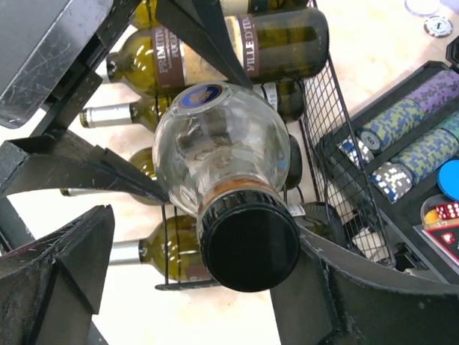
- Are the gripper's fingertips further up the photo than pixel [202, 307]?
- yes
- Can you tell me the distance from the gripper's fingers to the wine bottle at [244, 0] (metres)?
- roughly 0.291 m
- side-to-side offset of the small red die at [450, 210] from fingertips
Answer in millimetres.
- 286 mm right
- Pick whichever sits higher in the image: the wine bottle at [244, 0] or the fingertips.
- the wine bottle at [244, 0]
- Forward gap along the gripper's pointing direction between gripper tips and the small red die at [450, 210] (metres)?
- roughly 0.108 m
